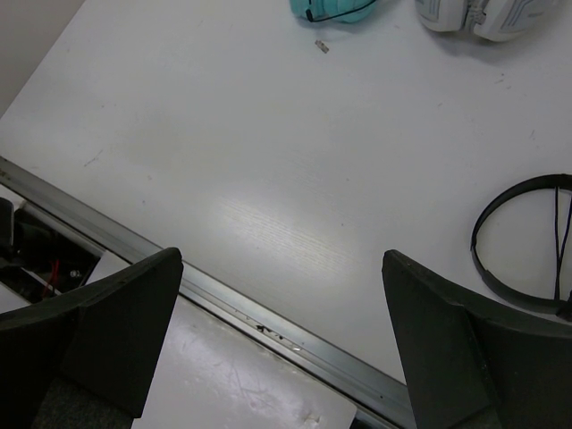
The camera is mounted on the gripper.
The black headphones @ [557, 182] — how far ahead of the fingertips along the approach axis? Approx. 8.1 in.
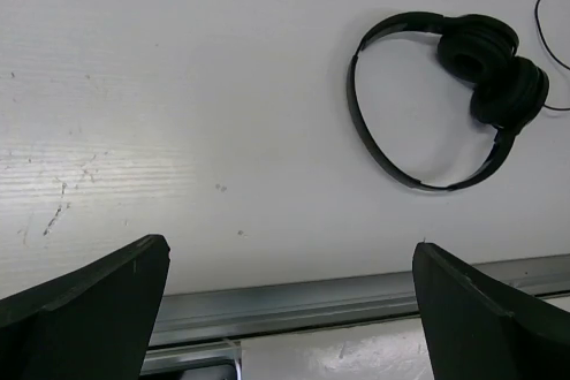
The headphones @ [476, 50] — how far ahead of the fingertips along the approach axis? Approx. 10.7 in.
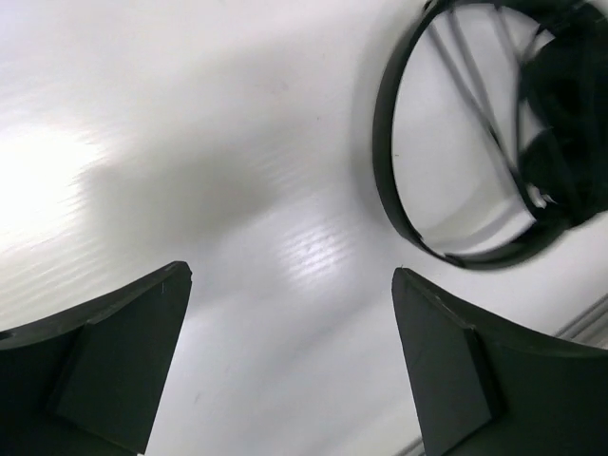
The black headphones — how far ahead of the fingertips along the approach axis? Approx. 5.3 in.
